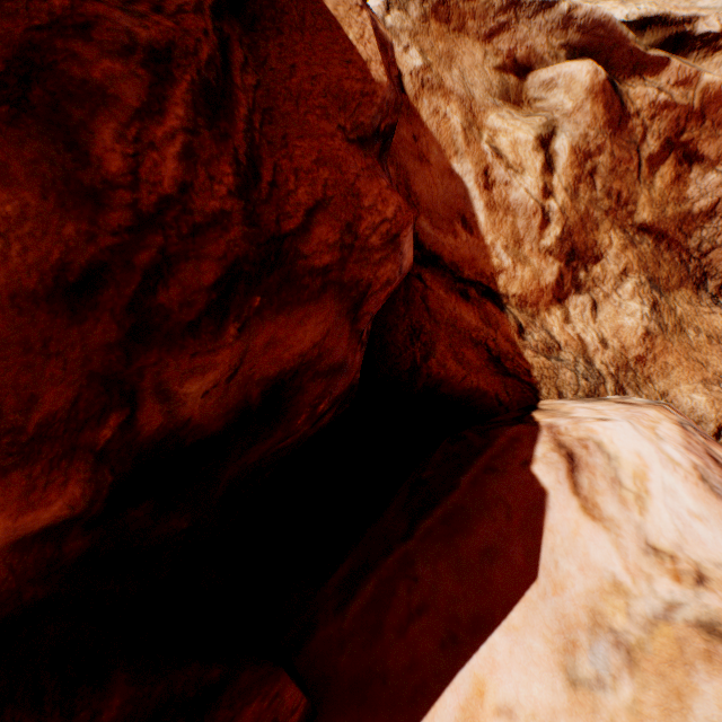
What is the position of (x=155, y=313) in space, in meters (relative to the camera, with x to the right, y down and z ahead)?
(-1.46, -0.34, 2.57)

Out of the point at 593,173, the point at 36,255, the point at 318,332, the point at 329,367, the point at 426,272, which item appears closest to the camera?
the point at 36,255

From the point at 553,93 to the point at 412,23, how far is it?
326cm

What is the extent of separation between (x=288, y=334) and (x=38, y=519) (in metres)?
2.22

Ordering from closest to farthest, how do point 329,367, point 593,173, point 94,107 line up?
1. point 94,107
2. point 329,367
3. point 593,173

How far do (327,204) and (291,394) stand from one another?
2.05m

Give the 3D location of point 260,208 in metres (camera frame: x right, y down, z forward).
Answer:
(-0.87, -1.32, 3.11)

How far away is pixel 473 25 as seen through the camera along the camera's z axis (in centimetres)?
747

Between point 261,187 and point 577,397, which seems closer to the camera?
point 261,187

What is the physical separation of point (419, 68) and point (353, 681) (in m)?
9.49

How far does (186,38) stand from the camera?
106 inches

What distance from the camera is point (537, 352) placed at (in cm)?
793

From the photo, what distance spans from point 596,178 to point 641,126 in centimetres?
160

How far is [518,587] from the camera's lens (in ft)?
13.4

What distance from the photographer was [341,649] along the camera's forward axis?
3643 millimetres

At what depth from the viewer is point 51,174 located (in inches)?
79.0

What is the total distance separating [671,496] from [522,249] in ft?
16.9

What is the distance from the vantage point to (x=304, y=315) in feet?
12.0

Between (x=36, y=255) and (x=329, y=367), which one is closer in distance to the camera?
(x=36, y=255)

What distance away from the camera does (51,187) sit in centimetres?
202

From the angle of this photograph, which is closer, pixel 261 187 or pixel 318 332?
pixel 261 187

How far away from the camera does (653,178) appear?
27.3ft

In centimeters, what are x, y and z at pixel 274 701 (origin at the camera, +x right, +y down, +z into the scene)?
(-59, 233, 247)
